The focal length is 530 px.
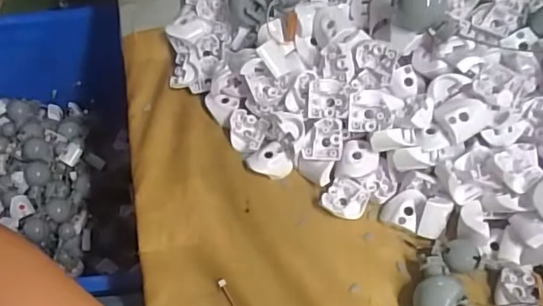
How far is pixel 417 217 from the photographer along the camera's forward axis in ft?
1.31

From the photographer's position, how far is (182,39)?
0.50 meters

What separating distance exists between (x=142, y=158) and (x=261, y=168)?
0.11m

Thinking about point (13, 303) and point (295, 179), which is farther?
point (295, 179)

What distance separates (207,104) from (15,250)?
7.98 inches

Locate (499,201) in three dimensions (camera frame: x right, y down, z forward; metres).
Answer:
(0.165, 0.035, 0.386)

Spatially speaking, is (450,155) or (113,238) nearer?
(450,155)

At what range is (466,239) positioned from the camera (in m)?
0.38

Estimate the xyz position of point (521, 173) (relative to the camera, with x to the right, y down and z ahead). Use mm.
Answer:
(180, 15, 386)

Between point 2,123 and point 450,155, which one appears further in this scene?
point 2,123

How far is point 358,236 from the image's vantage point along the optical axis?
0.41 meters

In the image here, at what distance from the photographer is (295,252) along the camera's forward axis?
0.41m

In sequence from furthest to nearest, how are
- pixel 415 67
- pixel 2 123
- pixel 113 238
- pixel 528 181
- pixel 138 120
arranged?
pixel 2 123
pixel 113 238
pixel 138 120
pixel 415 67
pixel 528 181

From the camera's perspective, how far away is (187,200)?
43.2 centimetres

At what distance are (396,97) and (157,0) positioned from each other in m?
0.28

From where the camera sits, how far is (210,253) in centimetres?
40.7

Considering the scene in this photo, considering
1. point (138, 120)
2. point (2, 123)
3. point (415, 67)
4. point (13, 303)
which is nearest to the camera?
point (13, 303)

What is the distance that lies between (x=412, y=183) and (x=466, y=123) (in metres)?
0.06

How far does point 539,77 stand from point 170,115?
1.013ft

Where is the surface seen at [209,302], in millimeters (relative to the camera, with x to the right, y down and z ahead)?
(-46, 109, 386)

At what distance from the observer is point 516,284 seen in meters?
0.38

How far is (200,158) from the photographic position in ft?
1.49

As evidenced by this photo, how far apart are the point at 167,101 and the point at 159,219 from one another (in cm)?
11.6
